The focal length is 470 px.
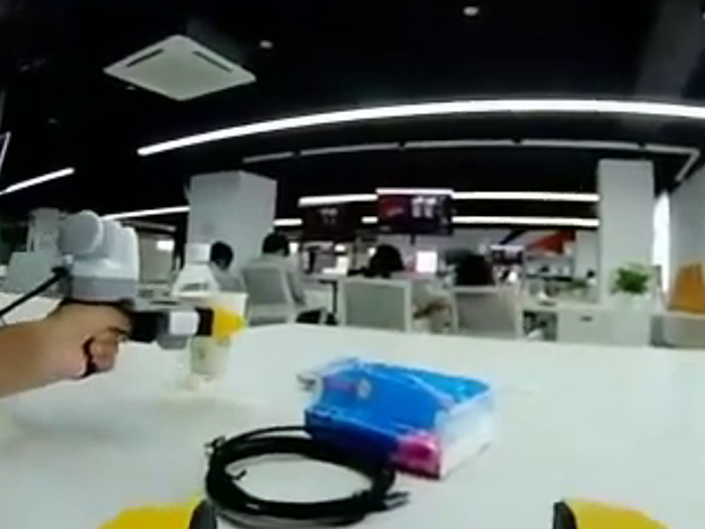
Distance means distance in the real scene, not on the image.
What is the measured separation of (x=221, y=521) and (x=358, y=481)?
0.106 meters

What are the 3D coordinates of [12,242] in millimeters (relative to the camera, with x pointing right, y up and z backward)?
(-4291, 349, -4799)

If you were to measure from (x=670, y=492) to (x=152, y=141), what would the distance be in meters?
5.363

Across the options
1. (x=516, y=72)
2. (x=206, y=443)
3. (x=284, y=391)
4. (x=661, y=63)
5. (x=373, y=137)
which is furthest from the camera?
(x=373, y=137)

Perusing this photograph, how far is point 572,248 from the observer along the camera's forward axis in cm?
457.4

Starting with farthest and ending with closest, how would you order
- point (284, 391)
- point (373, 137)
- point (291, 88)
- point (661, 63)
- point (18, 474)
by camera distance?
1. point (373, 137)
2. point (291, 88)
3. point (661, 63)
4. point (284, 391)
5. point (18, 474)

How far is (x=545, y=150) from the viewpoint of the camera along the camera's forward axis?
15.477 feet

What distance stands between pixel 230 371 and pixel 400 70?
349.2cm

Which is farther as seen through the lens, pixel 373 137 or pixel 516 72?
pixel 373 137

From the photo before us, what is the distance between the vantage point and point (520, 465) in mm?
337

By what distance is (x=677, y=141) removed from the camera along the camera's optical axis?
397.6 centimetres

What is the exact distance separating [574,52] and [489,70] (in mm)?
728

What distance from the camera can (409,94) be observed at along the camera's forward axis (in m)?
4.042

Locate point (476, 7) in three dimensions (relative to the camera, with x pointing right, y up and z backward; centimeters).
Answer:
(80.3, 172.7, -273.5)

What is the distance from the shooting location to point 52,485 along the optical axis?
0.245m

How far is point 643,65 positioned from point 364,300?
286.7cm

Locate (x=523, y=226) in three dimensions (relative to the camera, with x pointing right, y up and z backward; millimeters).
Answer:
(1795, 415, -4736)

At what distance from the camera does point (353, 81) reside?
12.667 feet

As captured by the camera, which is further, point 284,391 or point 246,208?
point 246,208

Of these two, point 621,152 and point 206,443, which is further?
point 621,152

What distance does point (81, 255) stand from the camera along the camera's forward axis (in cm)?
35.1

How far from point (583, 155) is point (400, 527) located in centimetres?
521.0

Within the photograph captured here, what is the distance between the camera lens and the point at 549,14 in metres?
2.663
